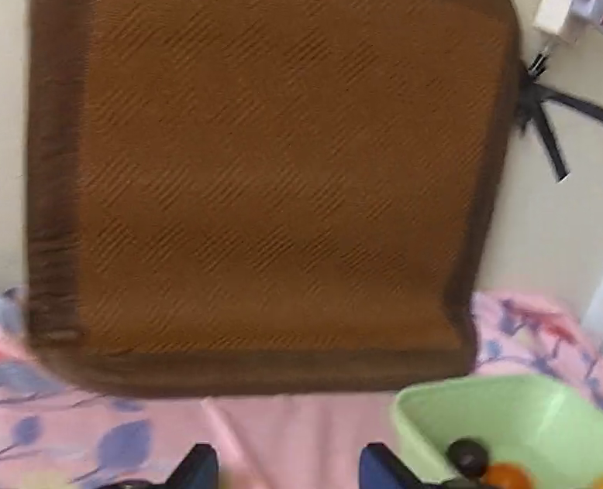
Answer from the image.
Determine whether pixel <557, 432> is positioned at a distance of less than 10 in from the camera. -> No.
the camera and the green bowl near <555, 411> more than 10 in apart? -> Yes.
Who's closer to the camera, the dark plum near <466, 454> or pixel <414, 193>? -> dark plum near <466, 454>
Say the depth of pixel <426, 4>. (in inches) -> 16.0
